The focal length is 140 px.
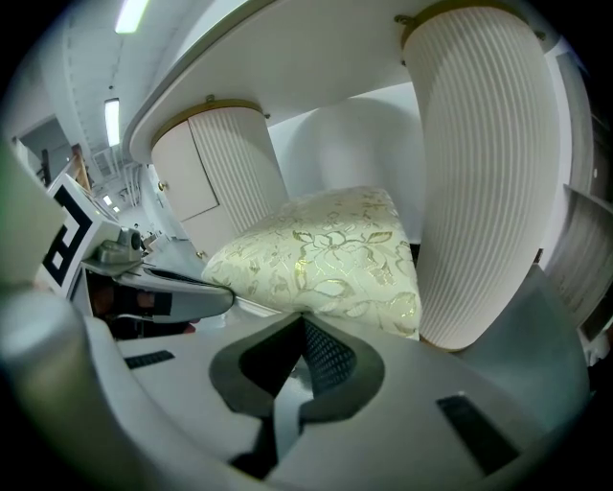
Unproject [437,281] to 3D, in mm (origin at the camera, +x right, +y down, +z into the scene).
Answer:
(278, 82, 238)

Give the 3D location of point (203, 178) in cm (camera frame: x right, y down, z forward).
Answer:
(-23.5, -14.7, 27.7)

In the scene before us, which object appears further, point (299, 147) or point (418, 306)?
point (299, 147)

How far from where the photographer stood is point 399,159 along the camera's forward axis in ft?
1.47

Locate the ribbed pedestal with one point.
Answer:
(480, 174)

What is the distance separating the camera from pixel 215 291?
120 millimetres

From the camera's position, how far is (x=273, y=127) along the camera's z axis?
1.954ft

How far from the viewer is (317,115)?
490mm

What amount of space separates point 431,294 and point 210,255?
585 mm

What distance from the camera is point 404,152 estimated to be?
0.43 m

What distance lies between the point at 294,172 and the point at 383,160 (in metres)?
0.41

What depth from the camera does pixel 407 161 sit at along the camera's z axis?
438 mm

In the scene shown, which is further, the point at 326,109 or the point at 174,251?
the point at 174,251

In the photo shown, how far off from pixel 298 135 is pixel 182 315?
0.73m

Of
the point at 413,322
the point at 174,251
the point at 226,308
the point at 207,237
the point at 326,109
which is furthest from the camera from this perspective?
the point at 174,251

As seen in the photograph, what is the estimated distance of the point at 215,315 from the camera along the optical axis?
0.12 meters

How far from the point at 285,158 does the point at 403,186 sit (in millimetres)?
552

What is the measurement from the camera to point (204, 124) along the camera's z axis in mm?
230
